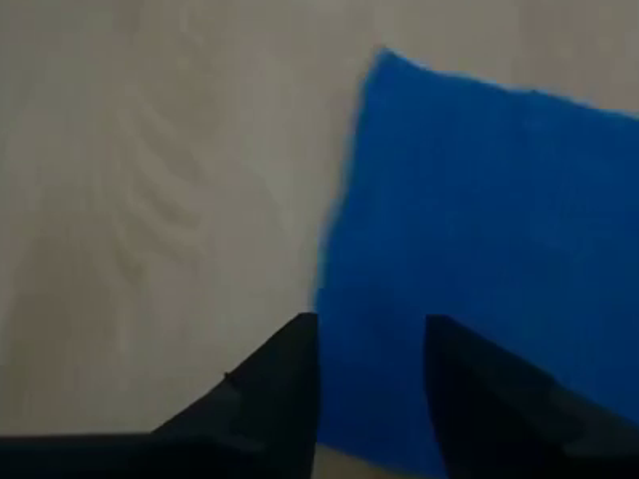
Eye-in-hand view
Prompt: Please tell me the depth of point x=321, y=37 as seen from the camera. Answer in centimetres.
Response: 14.9 cm

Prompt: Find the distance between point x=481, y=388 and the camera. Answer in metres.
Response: 0.074 m

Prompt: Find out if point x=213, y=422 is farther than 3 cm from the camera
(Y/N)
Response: Y

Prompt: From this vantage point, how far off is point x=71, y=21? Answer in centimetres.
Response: 15.3 cm

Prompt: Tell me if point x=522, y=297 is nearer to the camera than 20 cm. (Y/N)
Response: Y

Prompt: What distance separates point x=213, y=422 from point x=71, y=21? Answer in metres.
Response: 0.139 m

